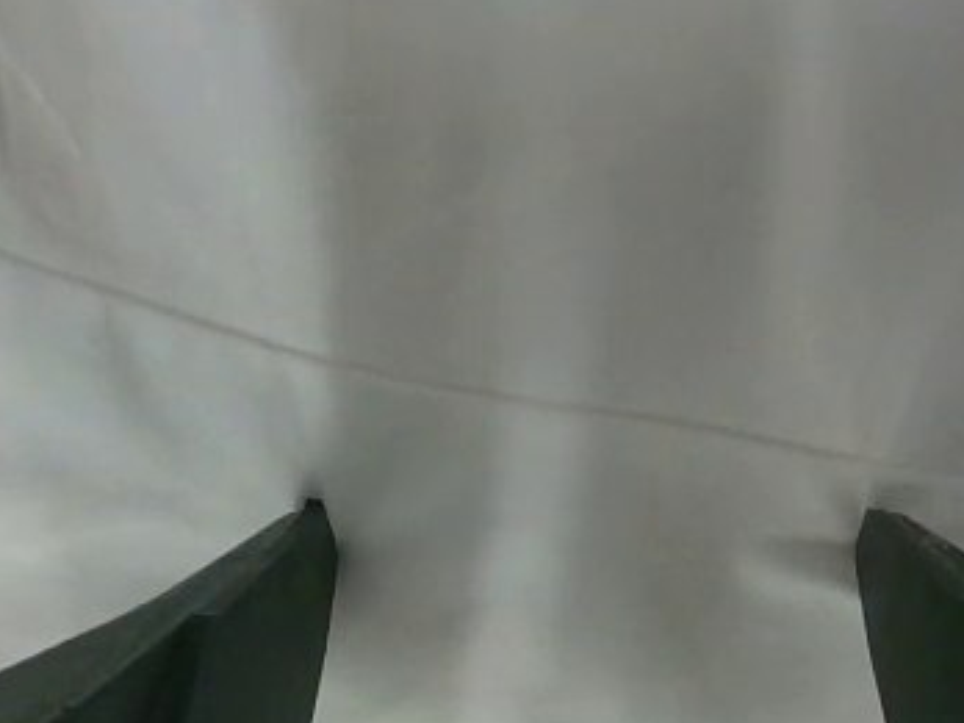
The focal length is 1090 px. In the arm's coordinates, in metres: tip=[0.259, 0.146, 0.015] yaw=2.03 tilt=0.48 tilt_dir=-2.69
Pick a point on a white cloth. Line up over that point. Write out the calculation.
White cloth: pixel (624, 148)
Where the gripper would land: (595, 531)
Offset right in the image: about 0.004 m
Offset up in the image: about 0.053 m
Image right, in the arm's axes = (cos(yaw), sin(yaw)) = (cos(2.03), sin(2.03)) = (-0.443, 0.896)
Image up, in the arm's axes = (-sin(yaw), cos(yaw)) = (-0.896, -0.443)
Move = offset right * image right + offset up * image up = 0.004 * (-0.443, 0.896) + 0.053 * (-0.896, -0.443) = (-0.049, -0.020) m
New position = tip + move = (0.259, 0.146) + (-0.049, -0.020) = (0.210, 0.126) m
Distance to move = sqrt((-0.049)^2 + (-0.020)^2) = 0.053 m
Lined up before moving (within 0.02 m)? 0.053 >= 0.02, so no
